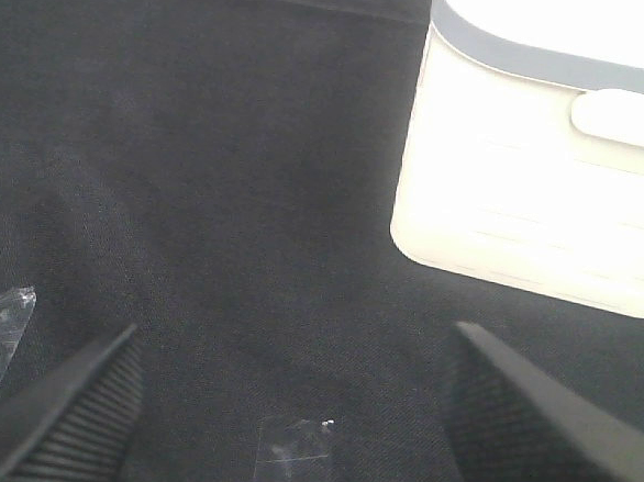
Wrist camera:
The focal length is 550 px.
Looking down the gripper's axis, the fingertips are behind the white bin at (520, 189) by 8 in.
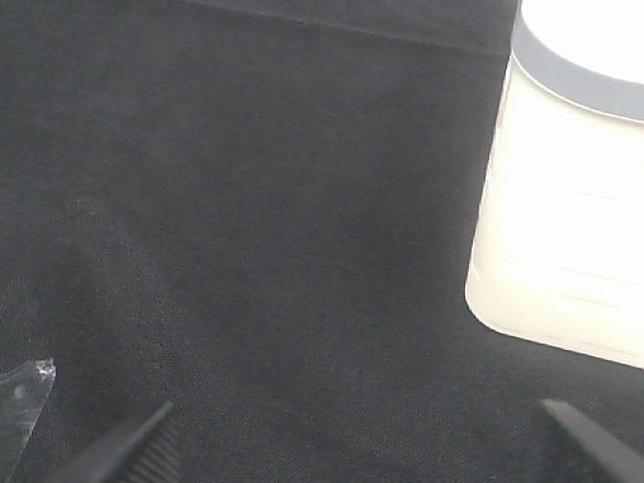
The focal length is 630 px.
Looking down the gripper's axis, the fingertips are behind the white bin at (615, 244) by 8 in.
